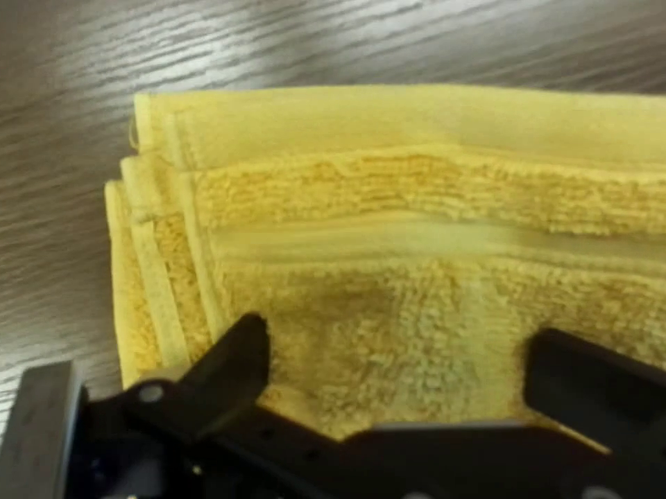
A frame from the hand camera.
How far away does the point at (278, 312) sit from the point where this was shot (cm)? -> about 14.3 centimetres
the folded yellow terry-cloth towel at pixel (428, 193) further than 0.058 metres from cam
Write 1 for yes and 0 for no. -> 1
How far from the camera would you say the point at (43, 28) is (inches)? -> about 5.7 inches
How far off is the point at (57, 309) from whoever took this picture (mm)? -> about 158 millimetres
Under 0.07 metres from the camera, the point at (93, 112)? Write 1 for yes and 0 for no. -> 0
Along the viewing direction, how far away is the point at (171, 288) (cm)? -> about 14.3 centimetres
